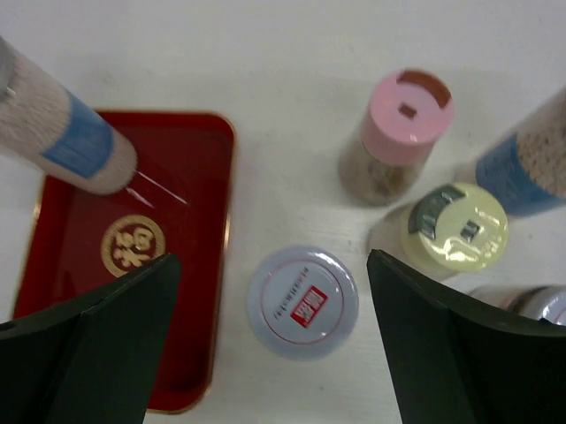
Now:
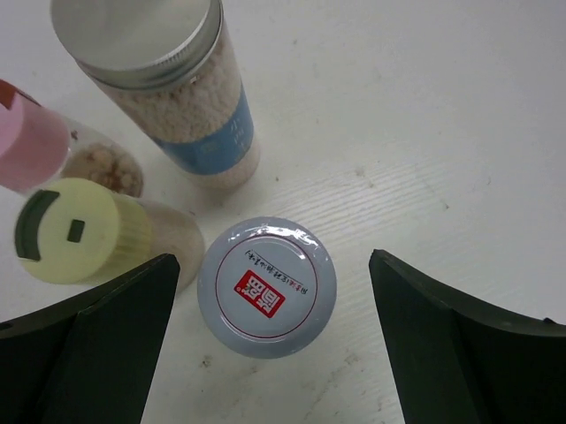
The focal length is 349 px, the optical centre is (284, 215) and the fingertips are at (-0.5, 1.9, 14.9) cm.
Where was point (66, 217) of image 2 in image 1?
[464, 216]
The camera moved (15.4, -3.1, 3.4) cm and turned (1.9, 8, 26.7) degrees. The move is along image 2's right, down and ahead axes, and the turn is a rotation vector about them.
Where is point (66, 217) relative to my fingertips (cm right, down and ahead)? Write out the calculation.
Same point in image 1: (464, 216)
Lens distortion: small
With the camera's turn undone = (464, 216) rotated by (-1.9, -8, -26.7) degrees = (393, 161)
Shift in x = 393 − 66 = 327 px
Pixels from centre = 393 − 284 = 109 px
Depth = (focal length × move right − pixels from centre × move ahead) / shift = (349 × 15.4 − 109 × 3.4) / 327 = (5374.6 − 370.6) / 327 = 5004 / 327 = 15.3 cm
Right of the camera = (x − centre x) × depth / focal length = (66 − 284) × 15.3 / 349 = -9.6 cm
Down from the camera = (y − centre y) × depth / focal length = (217 − 215) × 15.3 / 349 = 0.1 cm
From the fingertips = (right, down, depth) − fingertips = (-9.6, 0.1, 15.3) − (-0.5, 1.9, 14.9) = (-9.1, -1.8, 0.4) cm
Would the fingertips close on that exact spot? no
